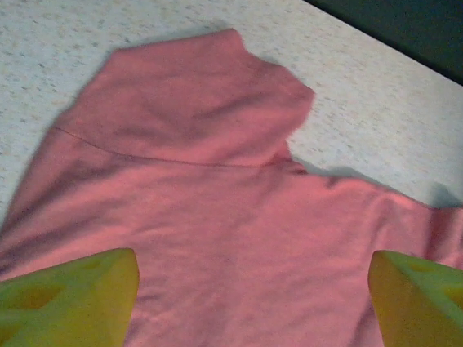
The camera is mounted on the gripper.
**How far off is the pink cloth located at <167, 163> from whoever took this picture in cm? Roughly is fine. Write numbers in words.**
Twenty-eight centimetres

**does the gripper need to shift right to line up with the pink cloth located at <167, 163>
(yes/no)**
No

